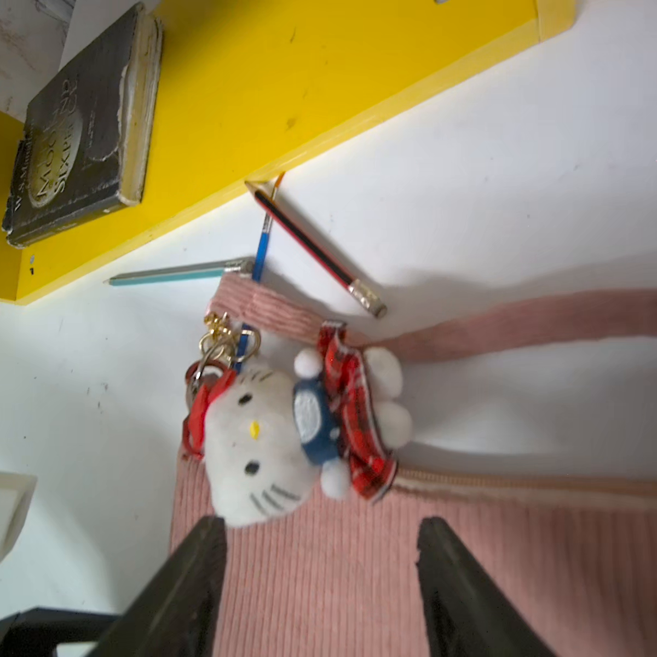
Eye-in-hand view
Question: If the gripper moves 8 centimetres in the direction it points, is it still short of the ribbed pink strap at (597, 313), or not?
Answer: No

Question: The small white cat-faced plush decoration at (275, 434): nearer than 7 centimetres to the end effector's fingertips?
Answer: Yes

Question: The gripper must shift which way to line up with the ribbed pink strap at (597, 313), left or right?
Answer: Right

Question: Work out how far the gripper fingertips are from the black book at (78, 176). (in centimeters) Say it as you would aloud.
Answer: Thirty-four centimetres

